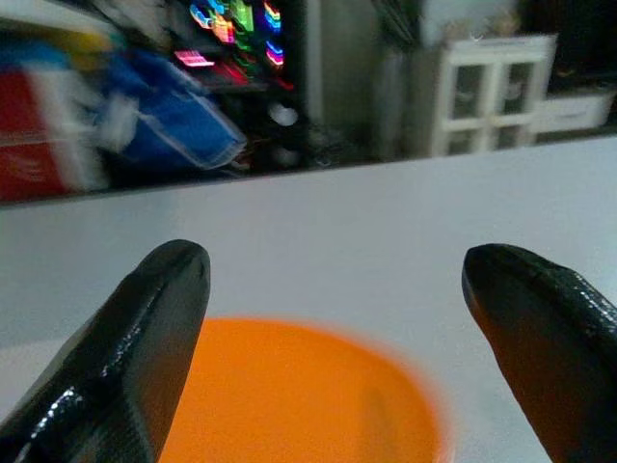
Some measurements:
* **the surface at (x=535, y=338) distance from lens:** 76 millimeters
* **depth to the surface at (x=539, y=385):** 76 millimeters
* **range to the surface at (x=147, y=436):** 66 millimeters
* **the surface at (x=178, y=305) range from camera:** 80 millimeters
